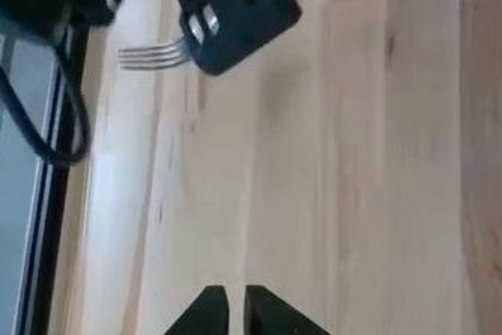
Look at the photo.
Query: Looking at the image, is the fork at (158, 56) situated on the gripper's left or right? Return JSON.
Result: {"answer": "left"}
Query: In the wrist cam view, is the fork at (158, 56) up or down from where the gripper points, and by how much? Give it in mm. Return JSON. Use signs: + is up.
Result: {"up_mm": 49}
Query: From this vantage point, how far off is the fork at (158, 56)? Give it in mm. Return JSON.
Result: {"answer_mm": 424}
